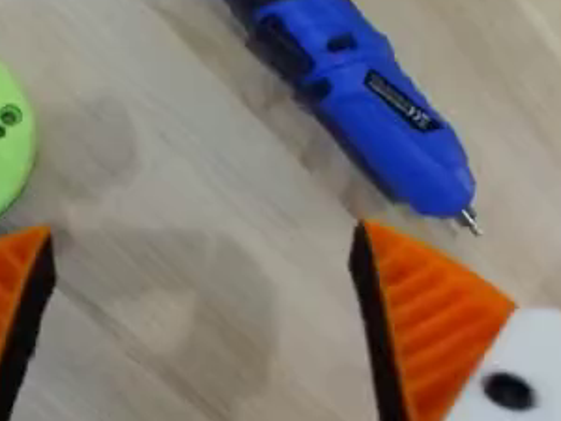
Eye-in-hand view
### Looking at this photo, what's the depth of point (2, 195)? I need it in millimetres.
Point (2, 195) appears at a camera distance of 288 mm.

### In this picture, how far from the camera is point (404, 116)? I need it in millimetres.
The distance between the lens and point (404, 116) is 364 mm.

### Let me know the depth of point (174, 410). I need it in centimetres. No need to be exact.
In this image, the depth of point (174, 410) is roughly 35 cm.

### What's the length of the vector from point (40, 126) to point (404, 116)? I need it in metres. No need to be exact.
From point (40, 126) to point (404, 116) it is 0.18 m.

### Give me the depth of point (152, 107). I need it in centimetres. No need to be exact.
Measured from the camera, point (152, 107) is 34 cm away.

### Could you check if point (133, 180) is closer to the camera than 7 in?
no

